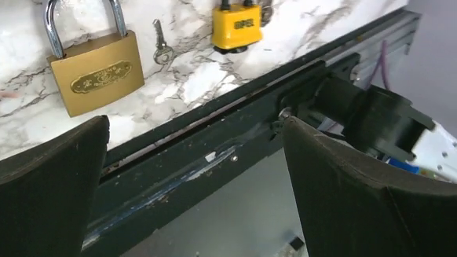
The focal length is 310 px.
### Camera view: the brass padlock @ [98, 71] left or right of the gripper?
It's left for the brass padlock @ [98, 71].

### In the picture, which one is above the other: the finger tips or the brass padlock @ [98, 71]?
The brass padlock @ [98, 71] appears above the finger tips in the picture.

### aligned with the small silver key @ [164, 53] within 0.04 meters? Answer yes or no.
no

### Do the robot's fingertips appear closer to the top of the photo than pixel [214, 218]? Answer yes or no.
Yes.

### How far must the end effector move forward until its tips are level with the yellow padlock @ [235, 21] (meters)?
Still 0.145 meters.

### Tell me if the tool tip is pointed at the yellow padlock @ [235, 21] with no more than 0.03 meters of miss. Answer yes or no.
no

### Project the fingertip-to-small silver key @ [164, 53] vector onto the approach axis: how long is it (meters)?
Still 0.121 meters.

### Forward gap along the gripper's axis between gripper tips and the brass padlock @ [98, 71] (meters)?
I'd say 0.074 meters.

